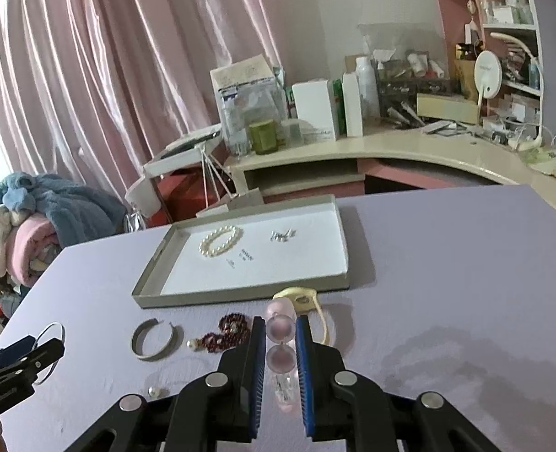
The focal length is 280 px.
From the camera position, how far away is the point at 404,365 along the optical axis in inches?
8.62

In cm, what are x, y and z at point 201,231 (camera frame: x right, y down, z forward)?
(-14.2, 0.8, 51.0)

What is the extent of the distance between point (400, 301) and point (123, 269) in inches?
18.42

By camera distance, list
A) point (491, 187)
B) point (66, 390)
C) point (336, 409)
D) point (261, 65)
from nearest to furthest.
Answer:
point (336, 409)
point (66, 390)
point (491, 187)
point (261, 65)

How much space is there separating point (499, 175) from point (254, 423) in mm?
679

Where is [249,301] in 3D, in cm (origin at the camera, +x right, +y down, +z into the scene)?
(-3.5, 9.2, 33.7)

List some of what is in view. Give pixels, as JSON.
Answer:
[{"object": "pink bracelet", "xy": [280, 328]}]

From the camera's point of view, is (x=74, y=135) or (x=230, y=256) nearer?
(x=230, y=256)

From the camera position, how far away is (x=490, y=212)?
14.45 inches

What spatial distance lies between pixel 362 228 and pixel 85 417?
463 millimetres

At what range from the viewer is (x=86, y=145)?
3.583 feet

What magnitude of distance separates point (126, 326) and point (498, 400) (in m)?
0.46

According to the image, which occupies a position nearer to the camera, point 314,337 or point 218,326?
point 314,337

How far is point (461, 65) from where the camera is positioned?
0.76 m

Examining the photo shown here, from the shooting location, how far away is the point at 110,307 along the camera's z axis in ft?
1.27

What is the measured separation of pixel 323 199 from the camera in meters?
0.46

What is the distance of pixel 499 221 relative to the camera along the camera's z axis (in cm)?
34.4

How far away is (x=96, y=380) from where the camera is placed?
269mm
